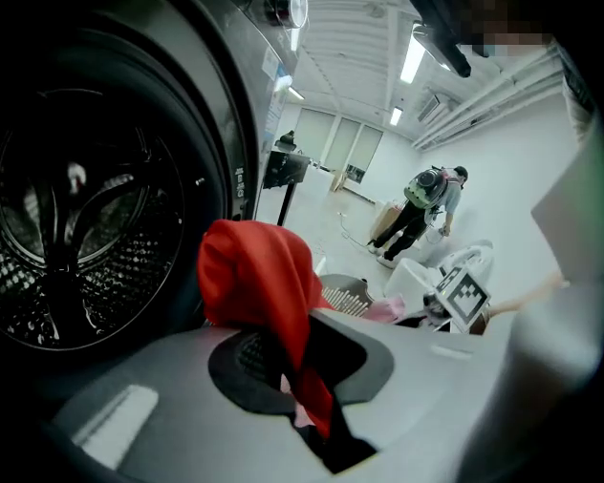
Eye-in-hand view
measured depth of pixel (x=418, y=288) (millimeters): 989
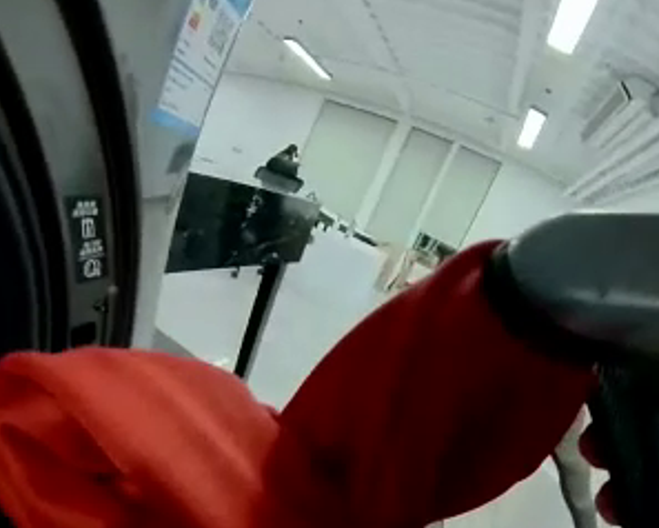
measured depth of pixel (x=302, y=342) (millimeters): 2105
